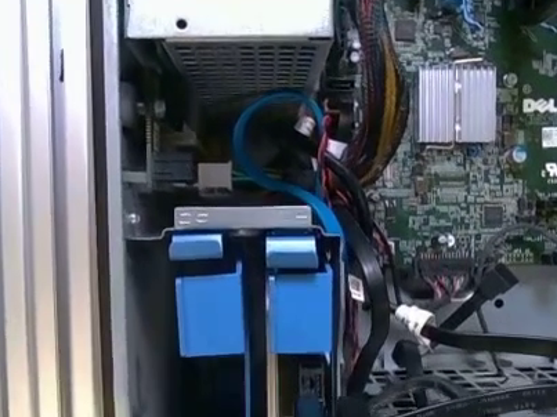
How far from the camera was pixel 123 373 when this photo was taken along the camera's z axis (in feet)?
0.529

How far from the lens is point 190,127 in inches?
8.65

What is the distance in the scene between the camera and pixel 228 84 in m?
0.219

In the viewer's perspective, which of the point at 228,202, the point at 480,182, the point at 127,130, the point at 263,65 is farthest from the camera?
the point at 480,182

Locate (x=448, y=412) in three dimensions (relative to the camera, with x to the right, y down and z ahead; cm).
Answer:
(5.5, 6.6, 17.1)

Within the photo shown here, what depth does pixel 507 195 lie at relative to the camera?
31.4 centimetres

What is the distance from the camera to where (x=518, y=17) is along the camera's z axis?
0.293 metres

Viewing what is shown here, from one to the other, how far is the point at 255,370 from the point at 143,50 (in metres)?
0.115

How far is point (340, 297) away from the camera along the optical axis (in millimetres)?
180

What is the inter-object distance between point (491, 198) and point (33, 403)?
0.982ft

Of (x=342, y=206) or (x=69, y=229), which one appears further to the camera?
(x=69, y=229)

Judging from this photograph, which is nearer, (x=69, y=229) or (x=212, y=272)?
(x=212, y=272)

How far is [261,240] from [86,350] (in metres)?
0.197

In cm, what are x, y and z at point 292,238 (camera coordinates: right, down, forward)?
(0.4, 1.0, 17.7)

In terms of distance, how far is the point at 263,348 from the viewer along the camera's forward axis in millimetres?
187

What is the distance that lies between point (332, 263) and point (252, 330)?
1.42 inches

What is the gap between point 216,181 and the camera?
0.749ft
